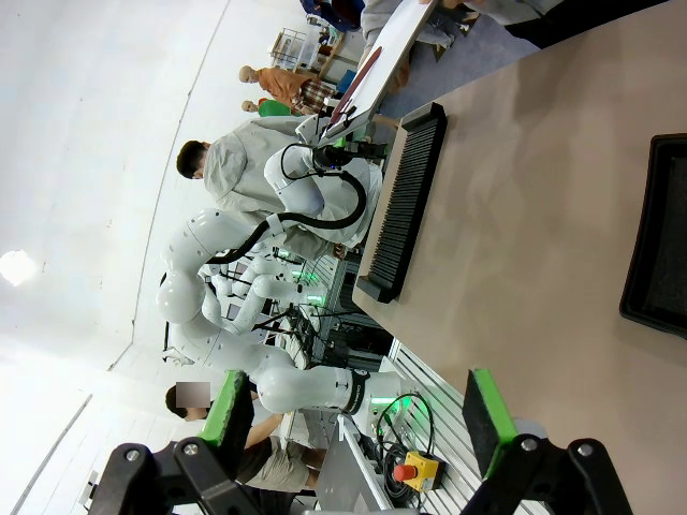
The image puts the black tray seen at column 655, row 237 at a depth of 30 cm.
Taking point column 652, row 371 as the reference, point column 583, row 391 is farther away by 8 cm.
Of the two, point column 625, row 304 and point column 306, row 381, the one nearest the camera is point column 625, row 304.
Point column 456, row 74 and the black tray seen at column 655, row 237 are 296 cm apart.
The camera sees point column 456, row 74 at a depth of 277 cm.
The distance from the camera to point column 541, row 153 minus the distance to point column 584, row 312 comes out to 13 cm.
